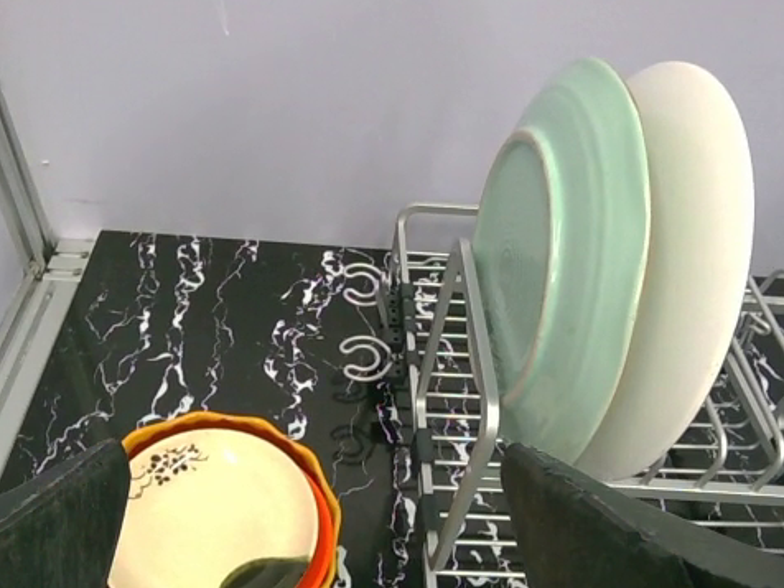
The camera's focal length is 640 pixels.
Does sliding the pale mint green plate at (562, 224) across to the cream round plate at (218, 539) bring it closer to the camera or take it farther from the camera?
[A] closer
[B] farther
[B]
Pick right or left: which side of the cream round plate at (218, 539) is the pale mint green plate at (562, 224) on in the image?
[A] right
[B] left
[A]
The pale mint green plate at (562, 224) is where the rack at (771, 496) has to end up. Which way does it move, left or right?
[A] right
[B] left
[B]
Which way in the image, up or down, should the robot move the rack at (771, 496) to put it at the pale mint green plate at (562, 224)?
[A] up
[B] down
[A]
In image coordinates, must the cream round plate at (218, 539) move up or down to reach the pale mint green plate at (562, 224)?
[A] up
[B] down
[A]
